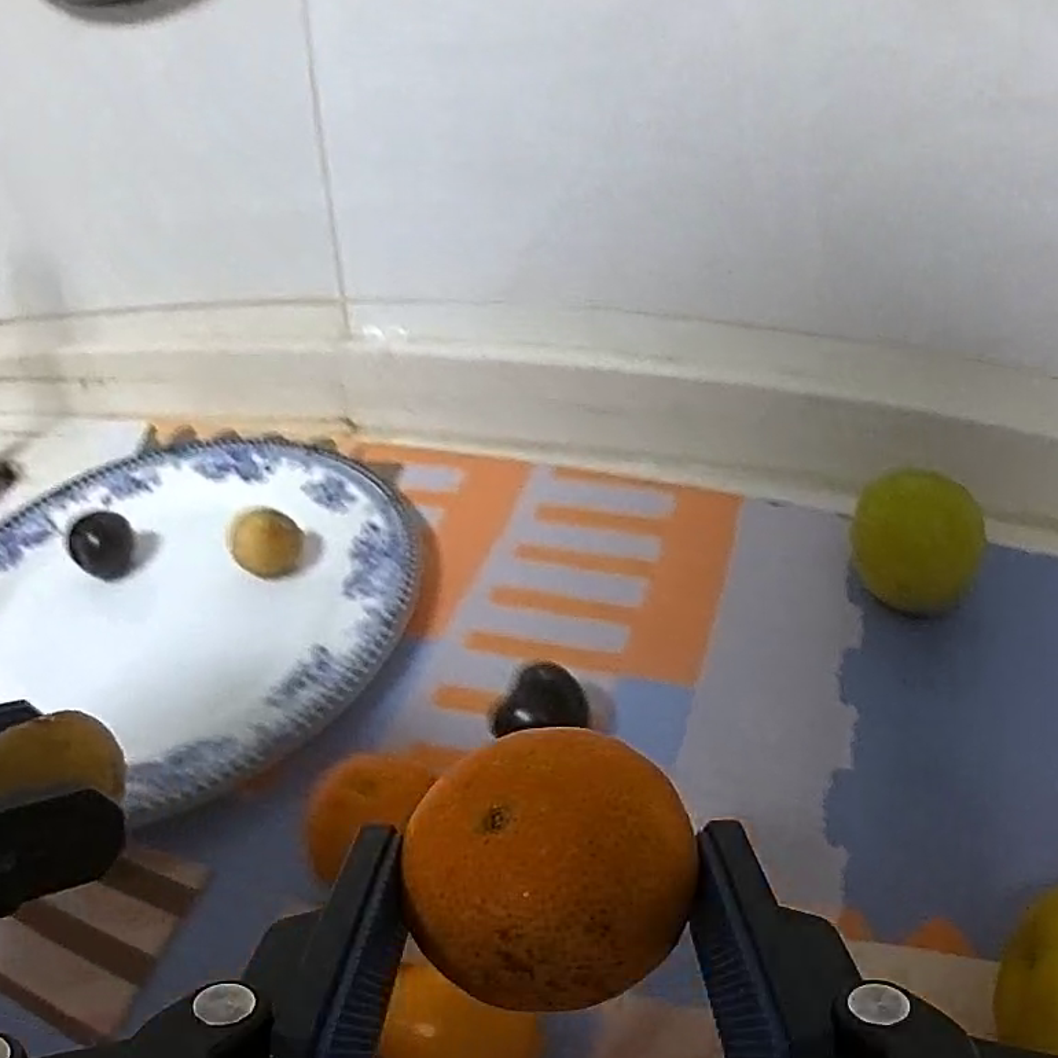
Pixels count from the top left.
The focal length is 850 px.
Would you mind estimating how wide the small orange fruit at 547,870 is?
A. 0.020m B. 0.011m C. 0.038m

C

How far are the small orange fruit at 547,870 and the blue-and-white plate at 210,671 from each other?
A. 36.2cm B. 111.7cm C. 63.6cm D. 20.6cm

D

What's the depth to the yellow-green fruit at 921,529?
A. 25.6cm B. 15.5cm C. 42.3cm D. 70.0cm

A

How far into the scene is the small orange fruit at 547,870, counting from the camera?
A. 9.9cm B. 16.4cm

A

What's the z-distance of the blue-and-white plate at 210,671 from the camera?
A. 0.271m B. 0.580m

A

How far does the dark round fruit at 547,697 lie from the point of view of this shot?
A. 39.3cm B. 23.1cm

B

